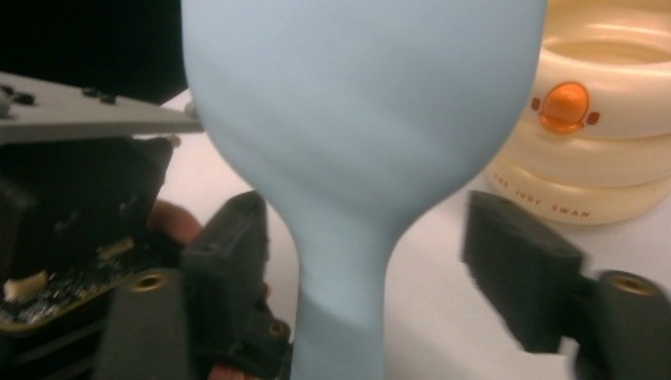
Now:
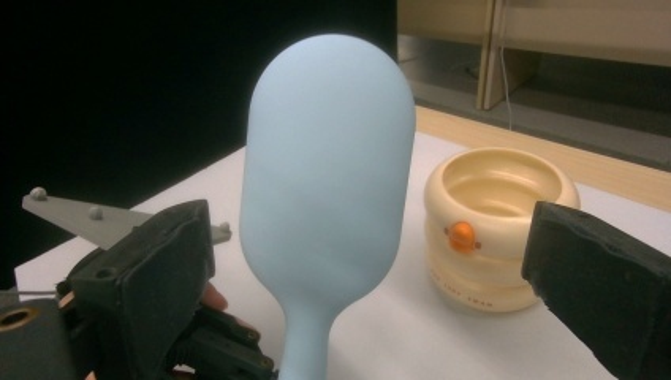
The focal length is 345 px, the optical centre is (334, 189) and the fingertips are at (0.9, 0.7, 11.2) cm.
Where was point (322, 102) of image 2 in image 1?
out of view
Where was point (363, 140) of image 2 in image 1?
out of view
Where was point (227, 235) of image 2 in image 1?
[194, 121]
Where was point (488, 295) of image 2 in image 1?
[586, 200]
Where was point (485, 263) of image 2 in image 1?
[592, 151]
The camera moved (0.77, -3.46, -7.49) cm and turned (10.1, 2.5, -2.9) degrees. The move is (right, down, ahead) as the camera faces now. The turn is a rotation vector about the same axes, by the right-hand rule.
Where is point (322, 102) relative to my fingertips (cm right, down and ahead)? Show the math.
Same point in image 1: out of view, so can't triangulate
Depth ≈ 12.5 cm
Right of the camera = (x - centre x) * depth / focal length = (322 - 334) * 12.5 / 345 = -0.4 cm
Down from the camera = (y - centre y) * depth / focal length = (102 - 189) * 12.5 / 345 = -3.2 cm
From the fingertips = (right, down, depth) - fingertips = (-0.4, -3.2, 12.5) - (0.9, 0.7, 11.2) = (-1.3, -3.9, 1.3) cm
Would the fingertips close on that exact spot? no
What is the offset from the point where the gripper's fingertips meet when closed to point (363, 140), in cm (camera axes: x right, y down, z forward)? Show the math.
Same point in image 1: out of view, so can't triangulate
Depth ≈ 12.7 cm
Right of the camera = (x - centre x) * depth / focal length = (363 - 334) * 12.7 / 345 = 1.1 cm
Down from the camera = (y - centre y) * depth / focal length = (140 - 189) * 12.7 / 345 = -1.8 cm
From the fingertips = (right, down, depth) - fingertips = (1.1, -1.8, 12.7) - (0.9, 0.7, 11.2) = (0.2, -2.5, 1.5) cm
Would the fingertips close on that exact spot? no
